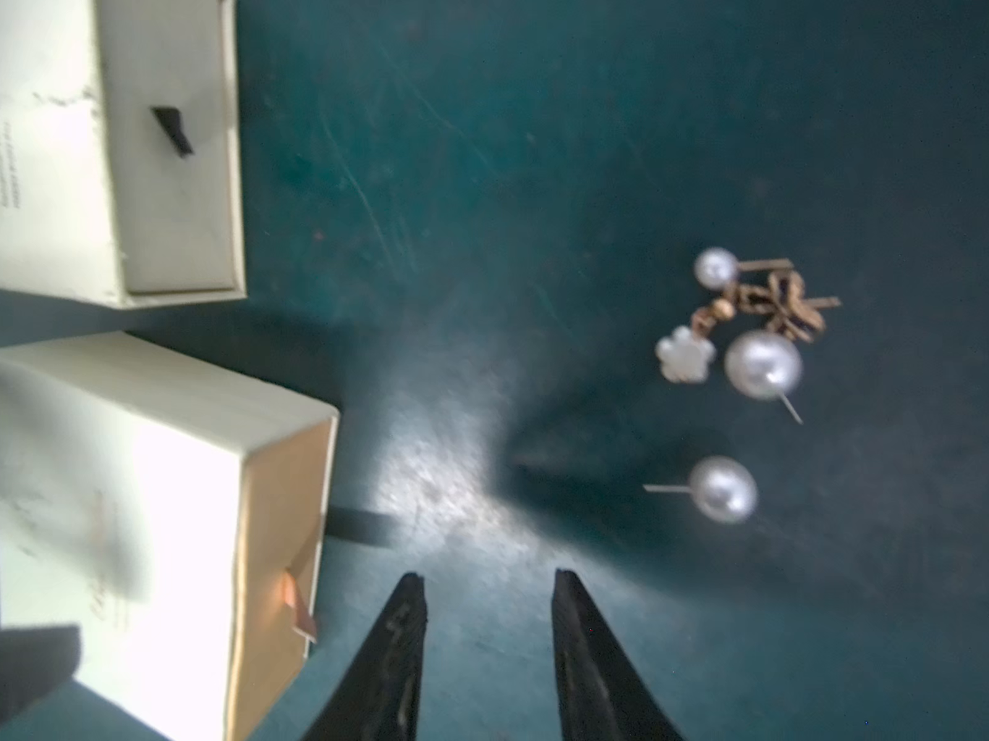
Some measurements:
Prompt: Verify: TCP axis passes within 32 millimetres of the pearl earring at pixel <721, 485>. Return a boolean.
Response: False

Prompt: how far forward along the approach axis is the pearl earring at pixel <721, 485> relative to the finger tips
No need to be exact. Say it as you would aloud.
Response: Thirteen millimetres

